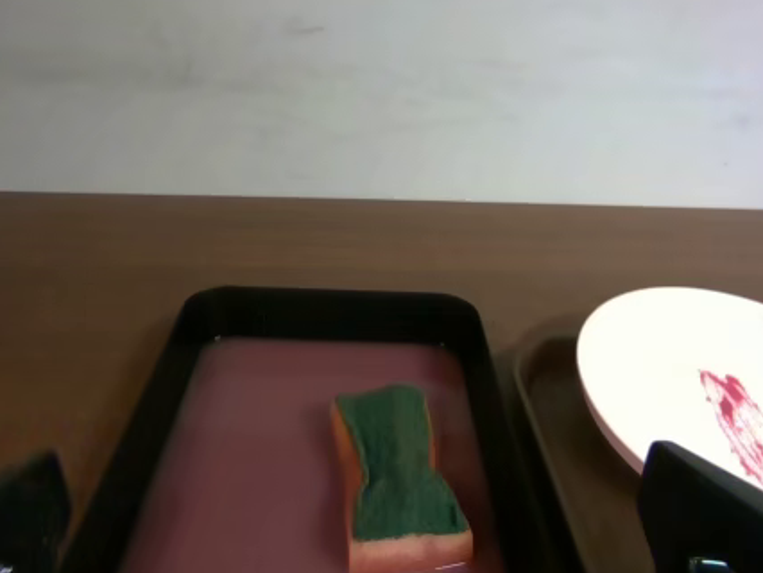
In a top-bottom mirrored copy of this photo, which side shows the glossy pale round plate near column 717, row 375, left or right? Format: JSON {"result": "right"}
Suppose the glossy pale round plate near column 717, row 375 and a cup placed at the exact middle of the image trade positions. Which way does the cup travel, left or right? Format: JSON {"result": "right"}
